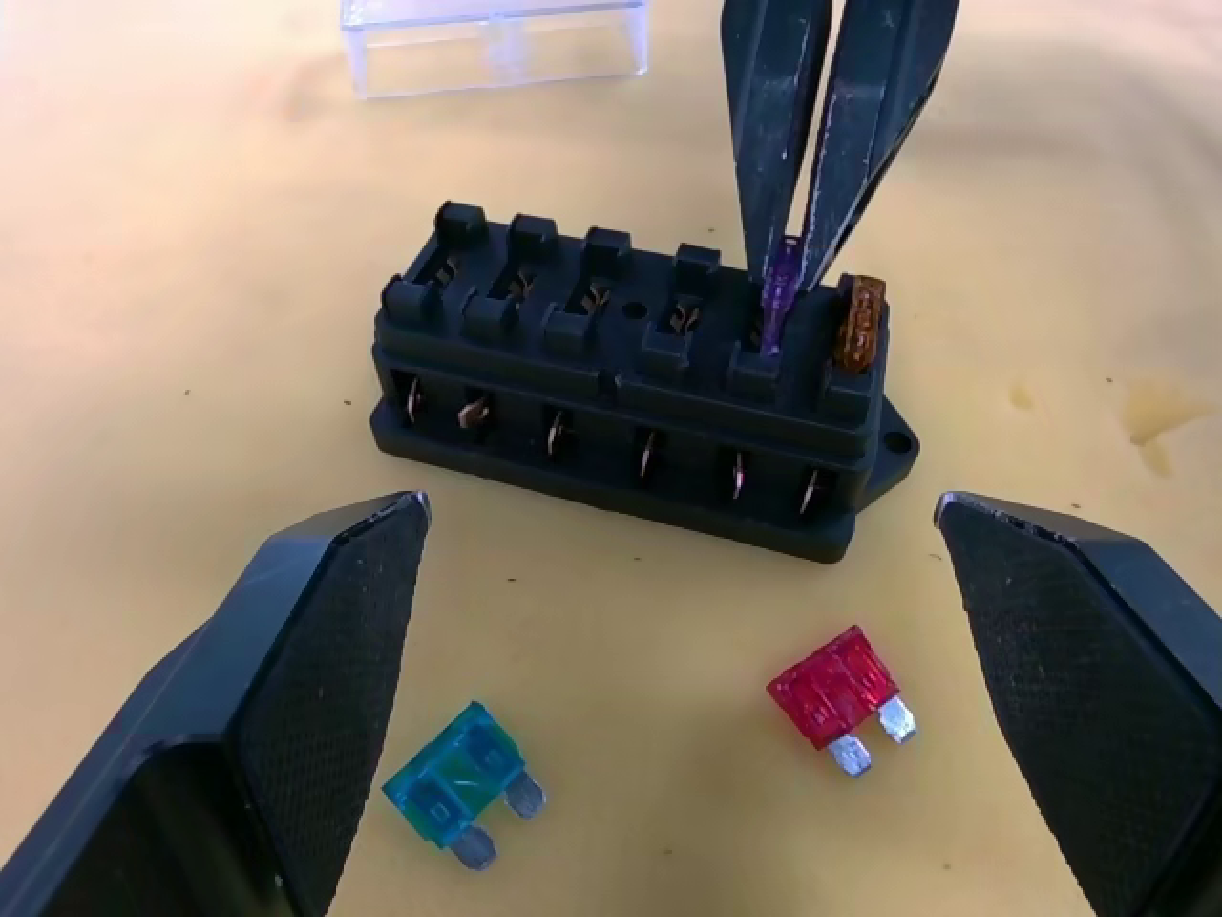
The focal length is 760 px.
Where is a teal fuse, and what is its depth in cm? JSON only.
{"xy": [468, 765], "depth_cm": 11.6}
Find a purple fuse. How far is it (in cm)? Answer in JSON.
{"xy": [778, 295], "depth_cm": 12.8}
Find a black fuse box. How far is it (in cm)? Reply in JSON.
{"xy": [592, 371], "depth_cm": 13.5}
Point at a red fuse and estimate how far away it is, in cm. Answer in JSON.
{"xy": [842, 682], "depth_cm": 12.4}
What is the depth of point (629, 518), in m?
0.150
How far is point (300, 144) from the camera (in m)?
0.226
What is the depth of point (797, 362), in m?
0.135
